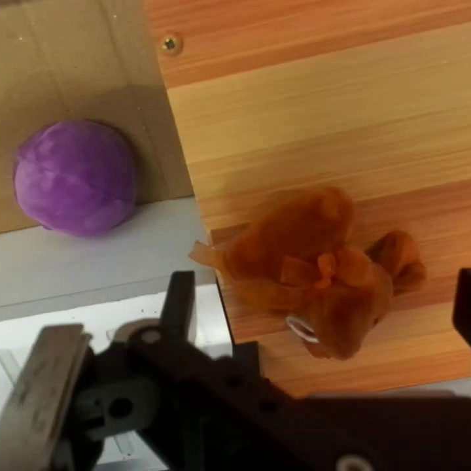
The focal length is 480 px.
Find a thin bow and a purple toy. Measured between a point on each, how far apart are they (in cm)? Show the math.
Thin bow: at (326, 269), depth: about 17.7 cm
Purple toy: at (77, 176), depth: about 24.7 cm
Offset in the image plane: about 12.4 cm
Depth offset = 24.7 - 17.7 = 7.0 cm
Straight-line distance = sqrt(offset in the image plane^2 + depth offset^2) = sqrt(12.4^2 + 7.0^2) = 14.2 cm
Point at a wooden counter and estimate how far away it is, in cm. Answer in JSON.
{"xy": [360, 123], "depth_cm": 18.4}
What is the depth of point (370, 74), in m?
0.176
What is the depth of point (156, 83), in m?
0.273
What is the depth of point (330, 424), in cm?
7.6
